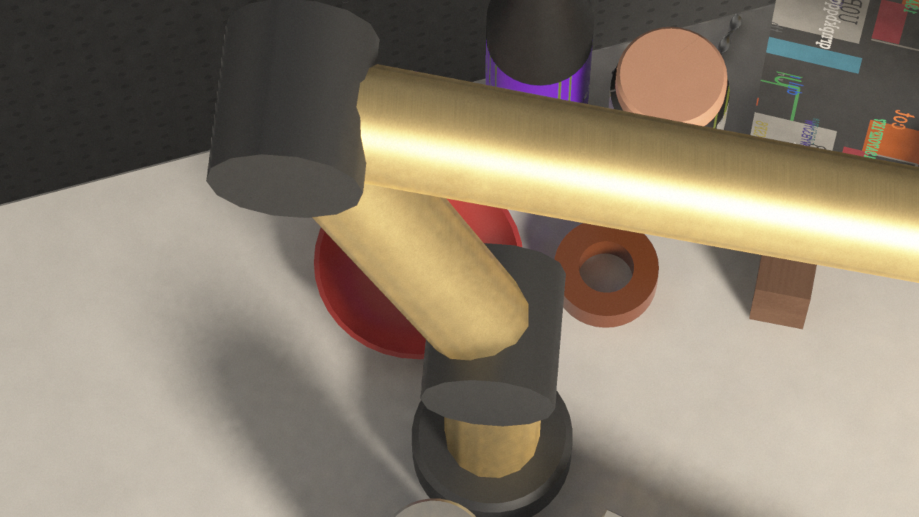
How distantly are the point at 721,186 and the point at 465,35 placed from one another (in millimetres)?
1099

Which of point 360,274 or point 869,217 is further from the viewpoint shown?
point 360,274

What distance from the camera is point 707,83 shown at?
178.9 cm

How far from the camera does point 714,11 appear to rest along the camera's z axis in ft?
8.69

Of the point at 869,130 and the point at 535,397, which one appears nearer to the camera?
the point at 535,397

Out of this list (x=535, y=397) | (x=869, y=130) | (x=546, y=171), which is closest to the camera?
(x=546, y=171)

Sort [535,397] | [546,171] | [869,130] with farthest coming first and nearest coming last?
[869,130] → [535,397] → [546,171]

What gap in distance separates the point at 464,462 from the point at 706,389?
15.8 centimetres

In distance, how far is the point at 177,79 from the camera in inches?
97.93

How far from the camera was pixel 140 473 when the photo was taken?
6.104 ft

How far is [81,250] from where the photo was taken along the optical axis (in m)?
1.91

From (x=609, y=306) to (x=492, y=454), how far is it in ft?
0.46

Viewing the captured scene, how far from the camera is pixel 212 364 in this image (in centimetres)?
188.5

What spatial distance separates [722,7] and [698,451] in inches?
33.28

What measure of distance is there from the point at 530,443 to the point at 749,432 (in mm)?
144

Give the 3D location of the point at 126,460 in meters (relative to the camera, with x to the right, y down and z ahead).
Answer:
(-0.190, 0.115, 1.863)

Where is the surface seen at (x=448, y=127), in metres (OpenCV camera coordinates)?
(-0.005, -0.058, 1.439)

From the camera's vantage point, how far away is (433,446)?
182.9 centimetres

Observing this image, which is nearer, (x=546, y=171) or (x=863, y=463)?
(x=546, y=171)

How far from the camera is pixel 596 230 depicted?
189.5 cm

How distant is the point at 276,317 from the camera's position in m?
1.90

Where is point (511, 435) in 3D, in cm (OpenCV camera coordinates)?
(2.8, 9.5, 176.1)

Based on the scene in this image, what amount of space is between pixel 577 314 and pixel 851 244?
1.335 feet
